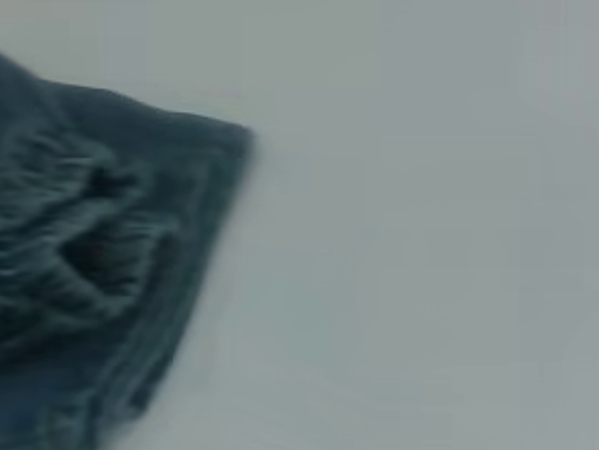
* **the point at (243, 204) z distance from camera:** 61cm.
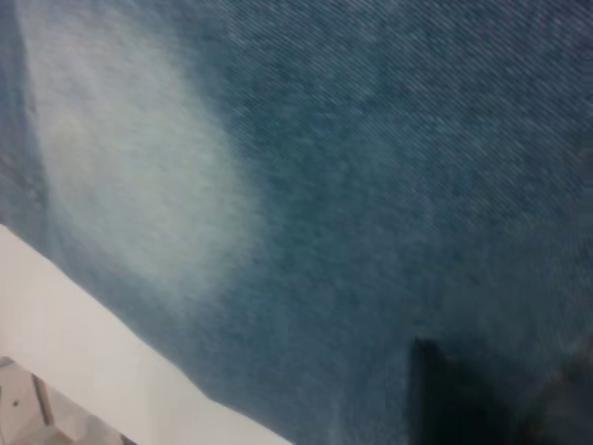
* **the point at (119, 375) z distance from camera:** 27cm.
